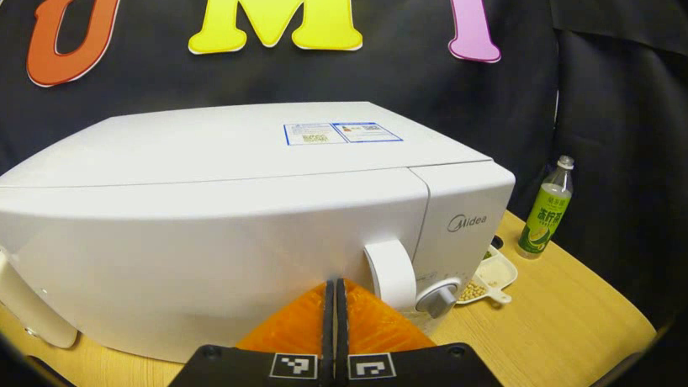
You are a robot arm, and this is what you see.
what's the real distance the surface at x=343, y=235 to the round knob @ x=436, y=297
(a) 8.7 inches
(b) 4.1 inches
Answer: (b) 4.1 inches
Which is at less depth: the microwave door @ x=200, y=257 or the small divided tray @ x=489, y=279?
(a) the small divided tray
(b) the microwave door
Answer: (b) the microwave door
Where along the depth axis is the green bottle @ x=545, y=210, counting from the camera?
(a) 27.2 inches
(b) 19.3 inches
(c) 13.7 inches
Answer: (c) 13.7 inches
distance camera the round knob @ x=436, y=297
(a) 6.9 inches
(b) 12.8 inches
Answer: (a) 6.9 inches
